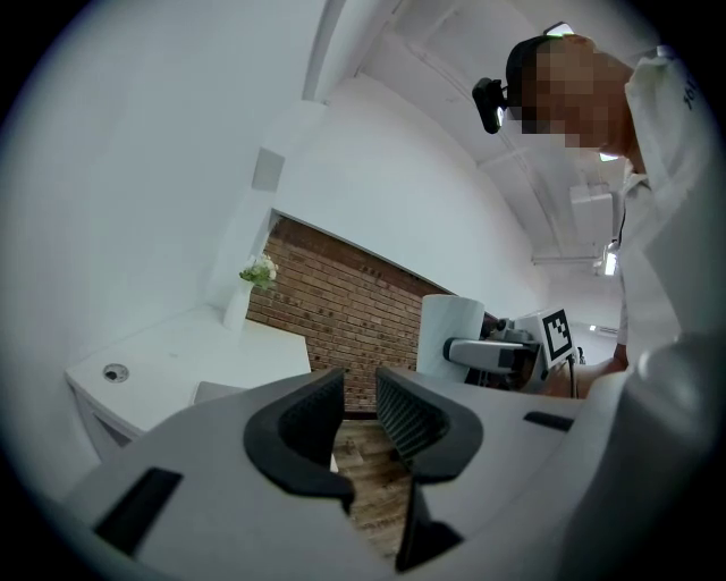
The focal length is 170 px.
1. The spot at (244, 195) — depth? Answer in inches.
Its depth is about 29.7 in.
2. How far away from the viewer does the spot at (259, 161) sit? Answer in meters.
Depth: 0.678 m.
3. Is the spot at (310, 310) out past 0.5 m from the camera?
Yes.
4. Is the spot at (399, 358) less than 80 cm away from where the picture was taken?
No.
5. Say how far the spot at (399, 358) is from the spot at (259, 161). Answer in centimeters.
My estimate is 174.1 cm.
